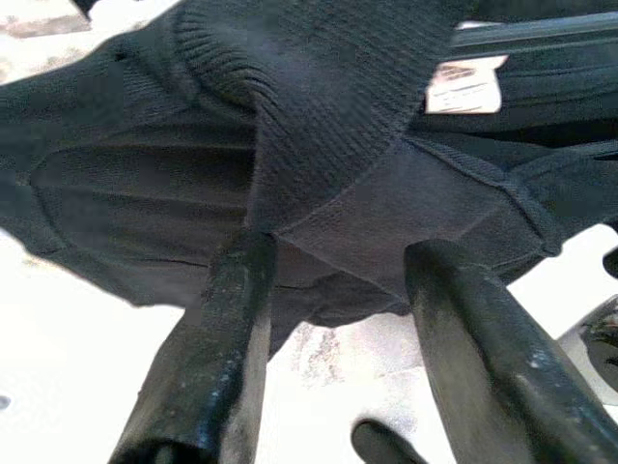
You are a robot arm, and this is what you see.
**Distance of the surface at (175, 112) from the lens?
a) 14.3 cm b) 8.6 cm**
b

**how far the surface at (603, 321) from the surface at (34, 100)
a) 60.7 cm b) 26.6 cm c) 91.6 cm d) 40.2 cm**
d

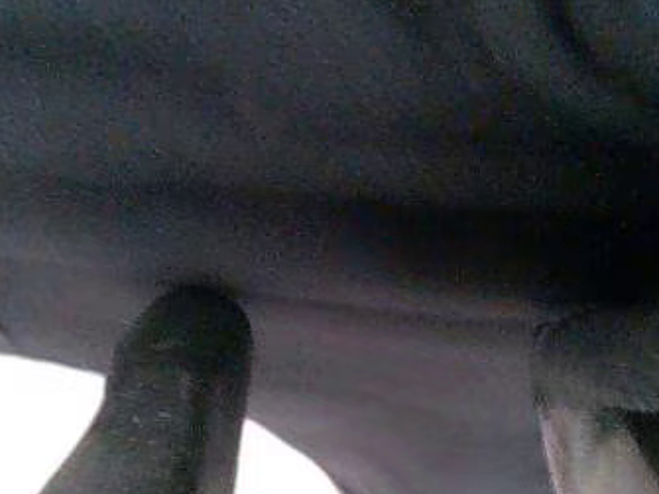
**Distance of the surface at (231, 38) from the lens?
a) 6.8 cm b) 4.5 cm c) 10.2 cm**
a

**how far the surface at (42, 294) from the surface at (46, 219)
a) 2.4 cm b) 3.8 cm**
a

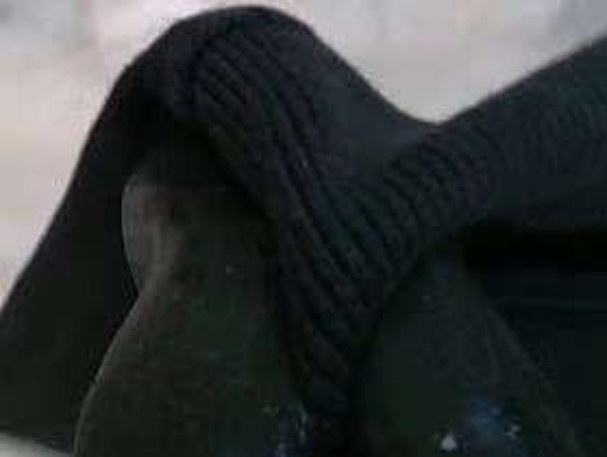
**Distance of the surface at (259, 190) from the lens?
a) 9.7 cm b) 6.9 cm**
b

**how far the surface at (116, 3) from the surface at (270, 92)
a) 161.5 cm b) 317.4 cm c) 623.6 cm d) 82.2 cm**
d

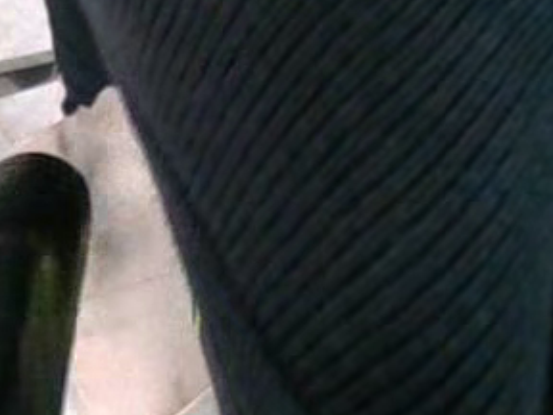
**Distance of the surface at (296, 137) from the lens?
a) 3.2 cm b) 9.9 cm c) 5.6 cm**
c

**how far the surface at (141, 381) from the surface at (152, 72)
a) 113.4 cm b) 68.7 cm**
b

